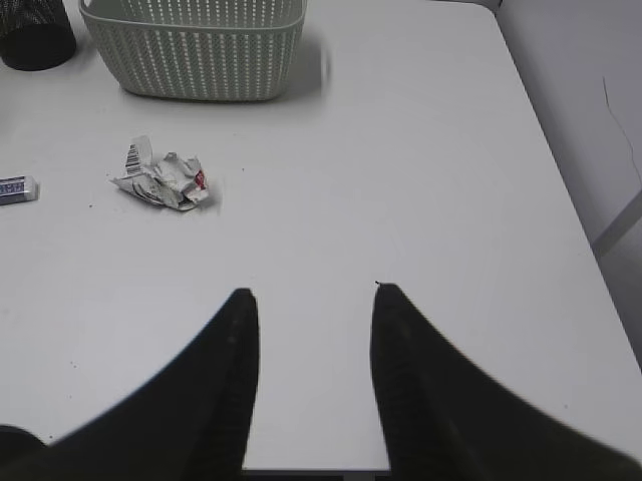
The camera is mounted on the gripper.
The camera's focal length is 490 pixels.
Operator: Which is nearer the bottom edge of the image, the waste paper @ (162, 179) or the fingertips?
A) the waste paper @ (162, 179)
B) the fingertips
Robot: B
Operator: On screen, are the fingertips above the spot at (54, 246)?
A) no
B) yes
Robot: A
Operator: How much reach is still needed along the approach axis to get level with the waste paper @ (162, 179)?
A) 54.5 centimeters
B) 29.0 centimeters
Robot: B
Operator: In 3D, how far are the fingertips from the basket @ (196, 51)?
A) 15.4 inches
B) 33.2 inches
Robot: A
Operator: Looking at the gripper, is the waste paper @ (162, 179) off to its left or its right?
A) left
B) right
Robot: A
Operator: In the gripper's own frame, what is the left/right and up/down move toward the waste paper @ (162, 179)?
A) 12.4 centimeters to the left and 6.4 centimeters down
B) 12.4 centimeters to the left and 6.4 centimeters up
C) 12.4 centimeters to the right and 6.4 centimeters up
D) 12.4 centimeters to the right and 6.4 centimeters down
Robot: A
